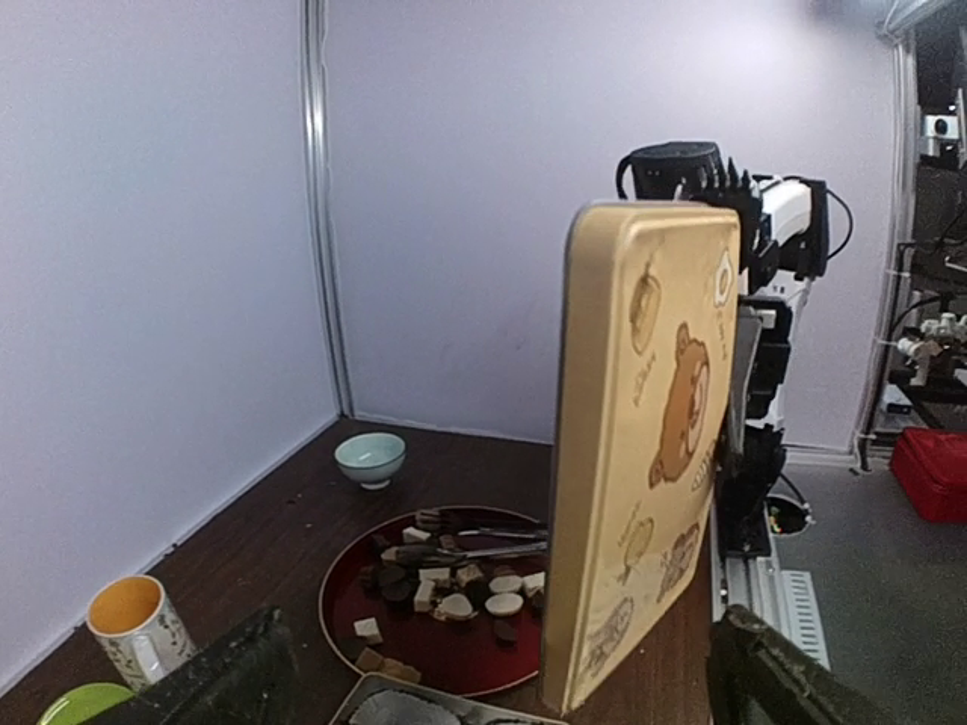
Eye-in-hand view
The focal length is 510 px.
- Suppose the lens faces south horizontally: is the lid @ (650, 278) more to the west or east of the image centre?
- west
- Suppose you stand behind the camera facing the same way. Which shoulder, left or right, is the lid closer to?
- right
